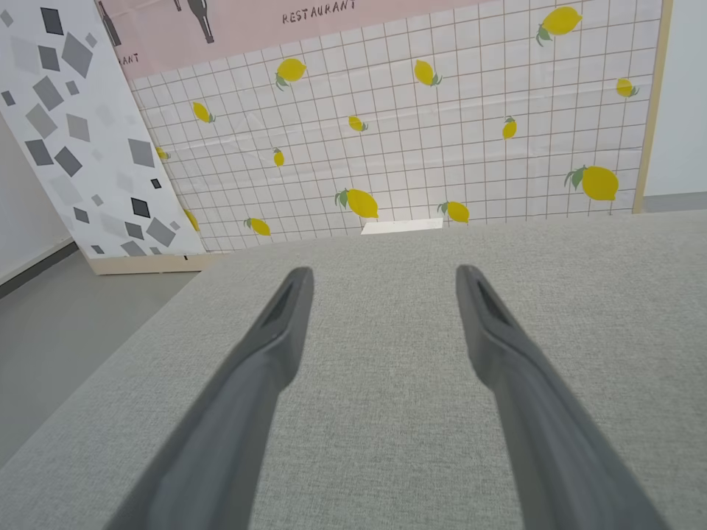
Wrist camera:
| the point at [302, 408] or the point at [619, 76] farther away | point at [619, 76] |
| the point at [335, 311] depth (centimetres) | 34.6 |
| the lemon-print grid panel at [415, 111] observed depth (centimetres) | 84.5 |
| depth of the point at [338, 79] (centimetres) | 84.4 |
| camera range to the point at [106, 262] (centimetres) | 141.0 |
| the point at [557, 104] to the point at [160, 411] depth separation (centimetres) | 46.7 |
